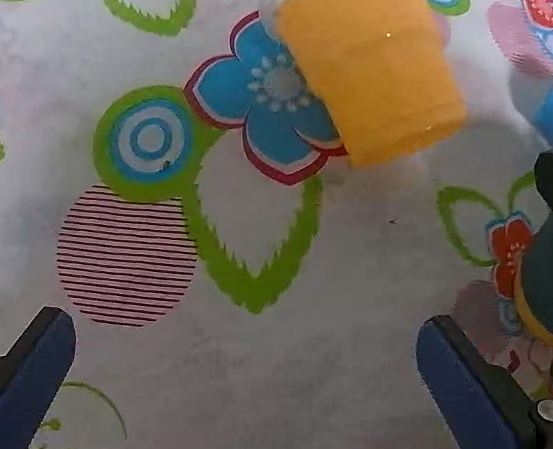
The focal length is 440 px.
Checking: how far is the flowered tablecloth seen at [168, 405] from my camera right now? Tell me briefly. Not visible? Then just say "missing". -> About 15.0 cm.
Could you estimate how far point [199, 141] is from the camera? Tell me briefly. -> Maybe 18.3 cm.
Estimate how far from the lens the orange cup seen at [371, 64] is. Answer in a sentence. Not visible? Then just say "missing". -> The orange cup seen at [371, 64] sits about 14.5 cm away.
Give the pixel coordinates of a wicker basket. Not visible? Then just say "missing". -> missing
